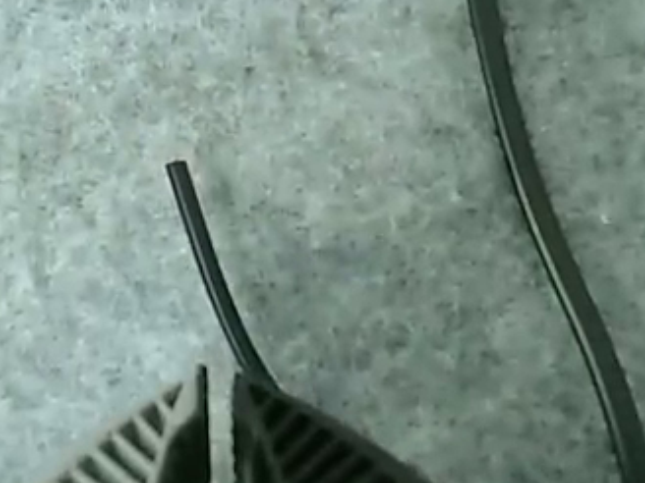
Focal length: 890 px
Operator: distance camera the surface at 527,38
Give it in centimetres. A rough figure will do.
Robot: 15
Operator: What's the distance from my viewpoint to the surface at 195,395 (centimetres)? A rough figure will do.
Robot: 12
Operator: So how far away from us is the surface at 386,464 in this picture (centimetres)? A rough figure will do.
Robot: 10
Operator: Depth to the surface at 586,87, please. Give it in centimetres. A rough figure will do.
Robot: 15
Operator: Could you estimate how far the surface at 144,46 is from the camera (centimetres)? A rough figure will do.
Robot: 15
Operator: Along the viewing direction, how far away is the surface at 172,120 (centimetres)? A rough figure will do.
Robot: 15
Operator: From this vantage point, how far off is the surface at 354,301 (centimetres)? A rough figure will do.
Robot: 15
